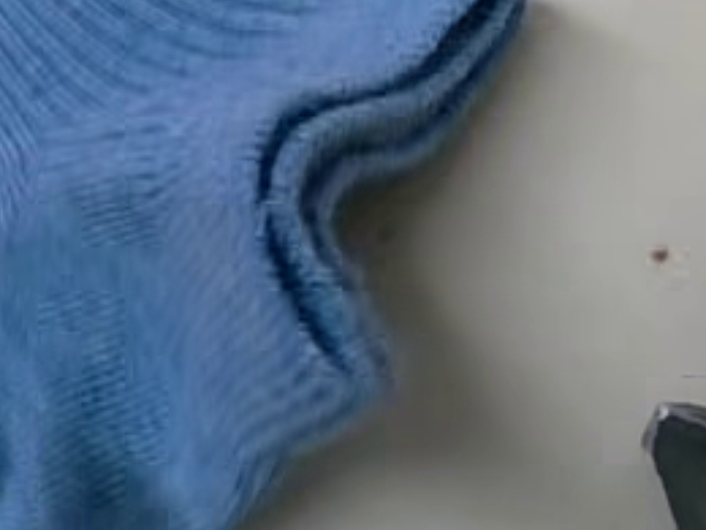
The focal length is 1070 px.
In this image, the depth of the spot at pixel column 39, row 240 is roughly twelve centimetres.
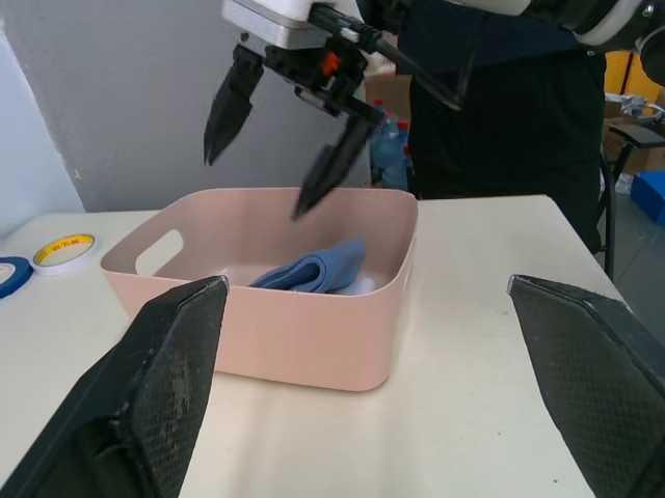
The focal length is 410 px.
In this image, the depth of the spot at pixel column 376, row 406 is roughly thirty-one centimetres.
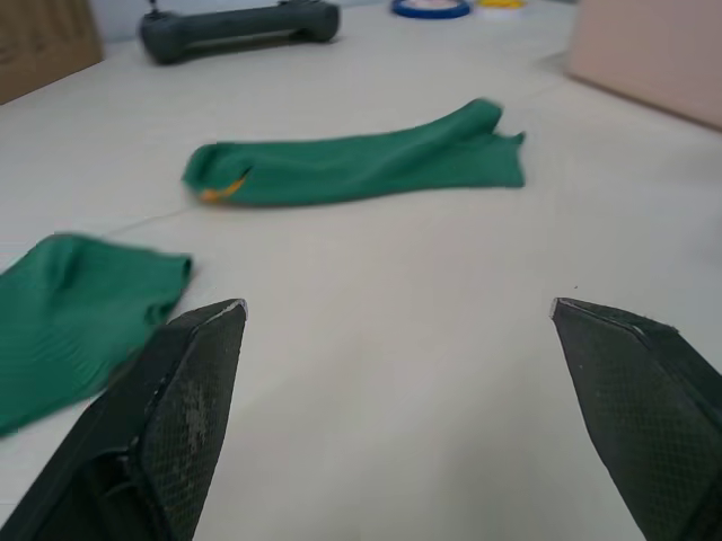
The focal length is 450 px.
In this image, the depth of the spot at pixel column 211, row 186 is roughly twenty-six centimetres.
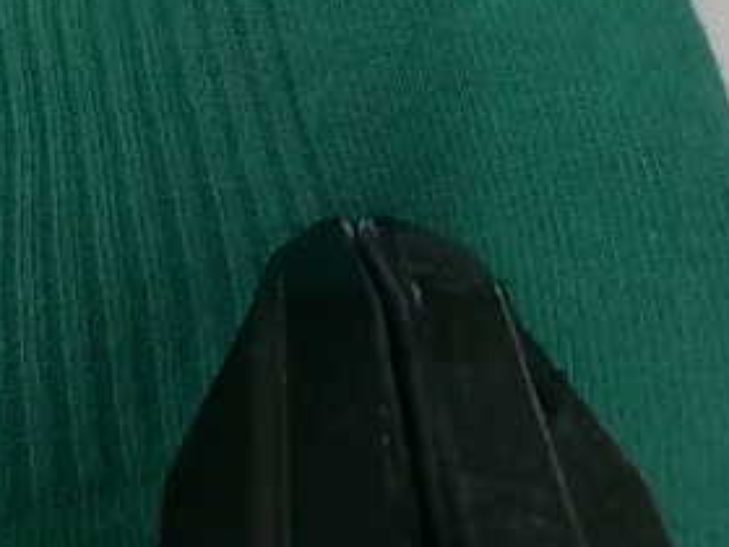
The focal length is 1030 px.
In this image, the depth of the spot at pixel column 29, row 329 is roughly nine centimetres.
